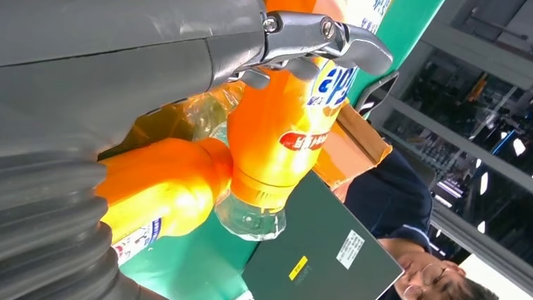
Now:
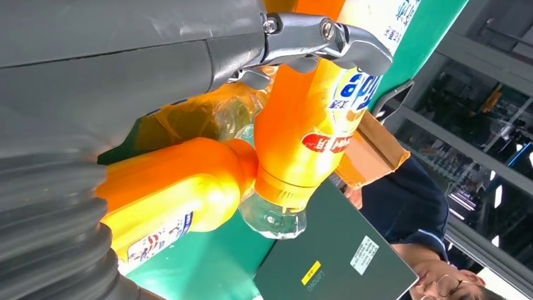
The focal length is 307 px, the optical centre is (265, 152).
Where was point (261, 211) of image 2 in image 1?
[238, 212]
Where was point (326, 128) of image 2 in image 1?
[304, 126]
